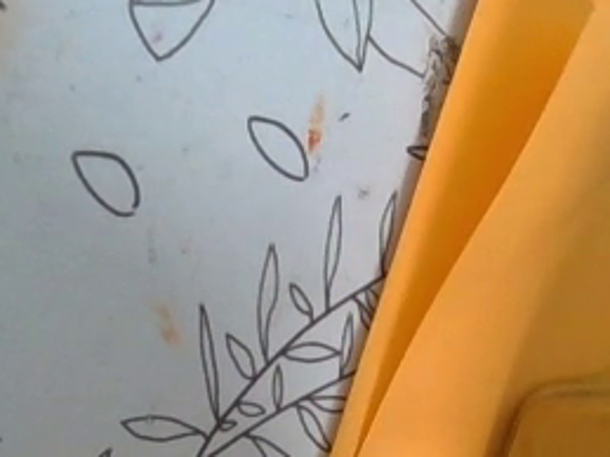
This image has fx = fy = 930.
between the spot at pixel 326,262 and the spot at pixel 561,260 which is further from camera
Answer:
the spot at pixel 561,260
Depth to the spot at pixel 521,300, please. [inches] Round it.
Answer:
4 inches
Is it the spot at pixel 592,267 or the spot at pixel 269,48 that's closer to the camera?
Answer:
the spot at pixel 269,48
What's the z-distance of the spot at pixel 519,354 from the camera? [inches] Round it.
Answer:
4 inches
Distance of the spot at pixel 234,340 from the lens? [inches] Round it.
Answer:
3 inches
